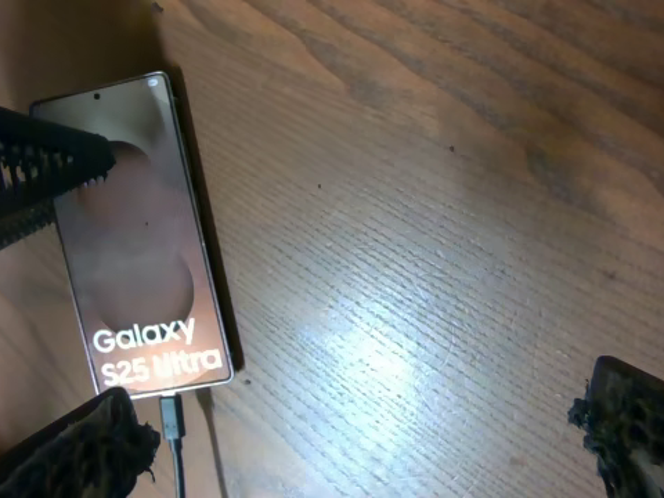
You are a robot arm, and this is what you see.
Camera-to-point at x=508, y=437 range?
A: 0.044 metres
B: 0.090 metres
C: 0.187 metres
C
Is the point at x=555, y=383 more than 0.3 metres from where the picture was taken?
A: Yes
B: No
B
Depth comparison between the point at x=96, y=180 and the point at x=354, y=79: which is farther?
A: the point at x=354, y=79
B: the point at x=96, y=180
B
Going by depth from the camera, is the point at x=270, y=339 the nearer one relative to the point at x=6, y=51?
A: No
B: Yes
B
Could you estimate how far the point at x=581, y=205 is from the camera?
A: 0.079 metres
B: 0.161 metres
C: 0.038 metres
D: 0.019 metres
B
